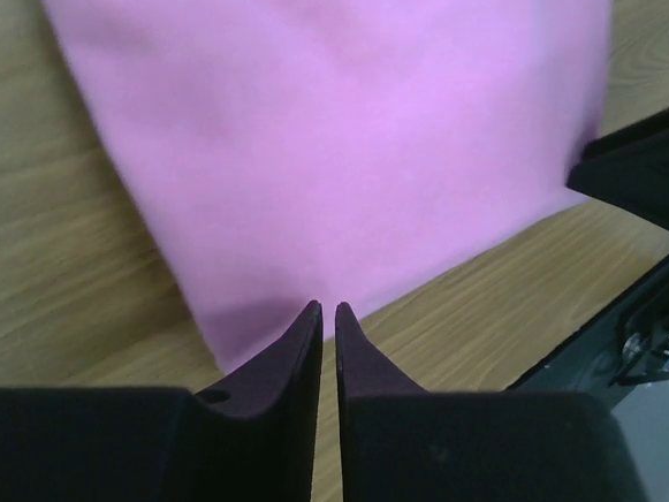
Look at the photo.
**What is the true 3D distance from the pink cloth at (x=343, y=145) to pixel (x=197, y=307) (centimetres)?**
roughly 7.8 cm

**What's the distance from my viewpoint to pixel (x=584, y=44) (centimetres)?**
roughly 21.2 cm

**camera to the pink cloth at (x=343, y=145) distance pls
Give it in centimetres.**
roughly 16.6 cm

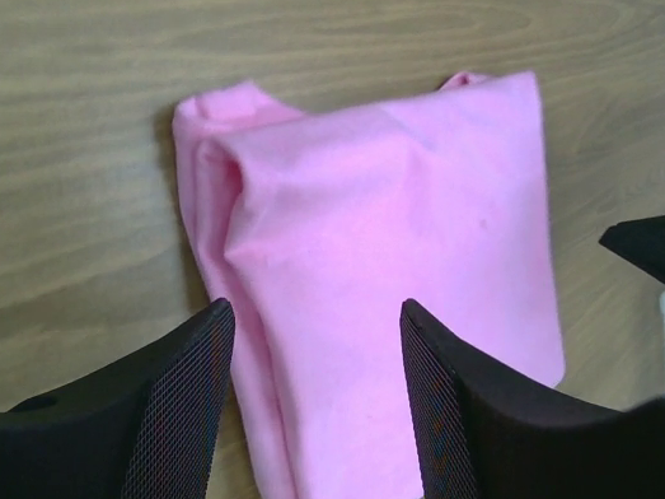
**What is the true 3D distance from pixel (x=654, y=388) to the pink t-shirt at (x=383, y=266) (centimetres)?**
roughly 46.8 cm

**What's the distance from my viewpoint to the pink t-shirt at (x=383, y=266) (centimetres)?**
roughly 25.0 cm

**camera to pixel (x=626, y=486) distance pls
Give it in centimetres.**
roughly 3.9 cm

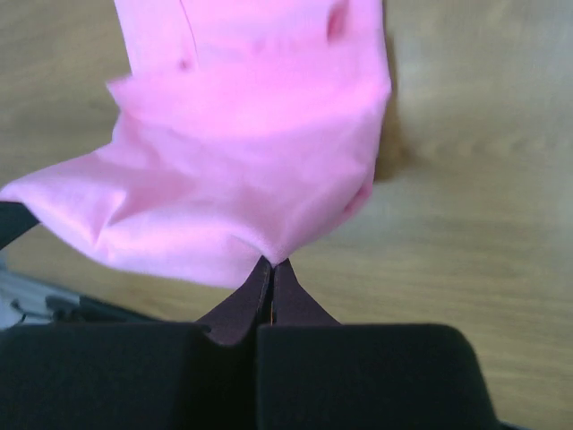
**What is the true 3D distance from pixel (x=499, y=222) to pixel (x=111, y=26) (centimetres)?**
roughly 36.5 cm

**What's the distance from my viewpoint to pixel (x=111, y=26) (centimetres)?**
roughly 32.6 cm

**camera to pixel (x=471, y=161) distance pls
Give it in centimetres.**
roughly 21.2 cm

